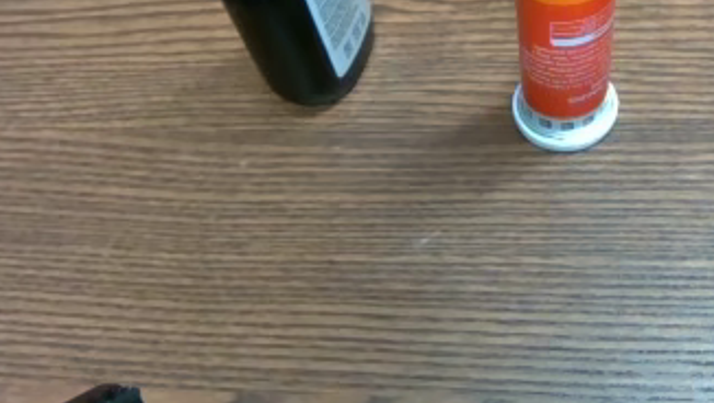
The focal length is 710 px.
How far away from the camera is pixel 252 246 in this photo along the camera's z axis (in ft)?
0.76

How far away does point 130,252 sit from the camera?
243 millimetres

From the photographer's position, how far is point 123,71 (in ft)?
0.94

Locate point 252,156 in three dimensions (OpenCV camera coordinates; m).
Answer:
(-0.034, -0.015, 0.251)

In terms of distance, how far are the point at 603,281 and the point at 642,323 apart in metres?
0.02

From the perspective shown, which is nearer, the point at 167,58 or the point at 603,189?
the point at 603,189

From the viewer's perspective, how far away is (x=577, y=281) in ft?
0.65

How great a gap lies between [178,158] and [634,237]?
0.15 meters

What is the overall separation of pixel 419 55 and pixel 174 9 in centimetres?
10.7

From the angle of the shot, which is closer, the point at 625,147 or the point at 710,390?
the point at 710,390

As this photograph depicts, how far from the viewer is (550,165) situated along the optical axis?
0.723 ft

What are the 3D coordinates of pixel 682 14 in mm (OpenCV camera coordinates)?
(116, -67, 237)

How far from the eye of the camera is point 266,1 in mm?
212

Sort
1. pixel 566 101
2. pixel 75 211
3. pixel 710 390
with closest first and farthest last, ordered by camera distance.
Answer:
pixel 710 390
pixel 566 101
pixel 75 211

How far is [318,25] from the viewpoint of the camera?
0.735 ft

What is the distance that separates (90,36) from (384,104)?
130 millimetres

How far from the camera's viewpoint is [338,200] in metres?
0.23

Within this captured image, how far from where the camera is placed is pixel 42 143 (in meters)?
0.28

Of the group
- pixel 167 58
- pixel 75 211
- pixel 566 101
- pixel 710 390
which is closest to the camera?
pixel 710 390

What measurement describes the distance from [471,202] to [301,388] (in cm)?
7.4

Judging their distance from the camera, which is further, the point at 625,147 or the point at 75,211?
the point at 75,211

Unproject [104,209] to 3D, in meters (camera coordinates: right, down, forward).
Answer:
(-0.082, 0.002, 0.255)

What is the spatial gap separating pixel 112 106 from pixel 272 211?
8.4 centimetres
